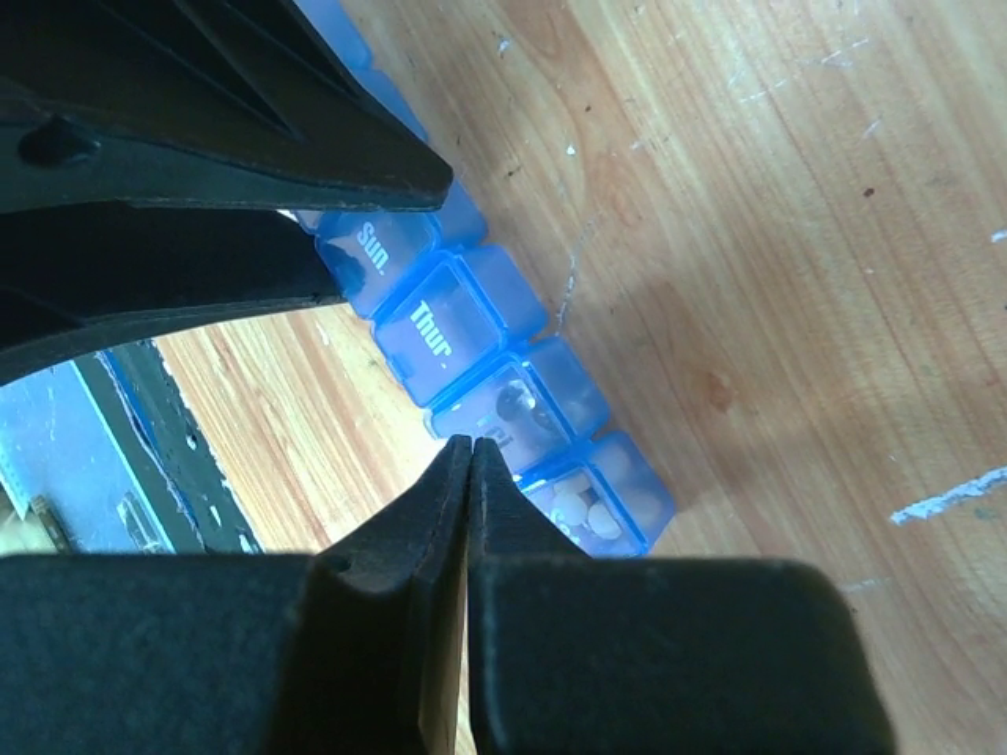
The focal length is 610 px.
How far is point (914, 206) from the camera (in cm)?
10.3
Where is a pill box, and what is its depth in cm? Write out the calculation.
Pixel: (537, 401)
Edge pixels: (486, 369), (548, 460)
Span in the image = √((548 - 486)² + (460 - 369)²) = 110 px
Actual span ≈ 2.6 cm
Depth = focal length × actual span / span in the image = 610 × 2.6 / 110 = 14.4 cm
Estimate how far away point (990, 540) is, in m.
0.113
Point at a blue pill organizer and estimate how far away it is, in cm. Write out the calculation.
Pixel: (457, 315)
Edge pixels: (427, 410), (539, 335)
Span in the image = √((539 - 427)² + (410 - 335)²) = 135 px
Actual span ≈ 3.5 cm
Depth = focal length × actual span / span in the image = 610 × 3.5 / 135 = 15.8 cm
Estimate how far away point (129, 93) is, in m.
0.094
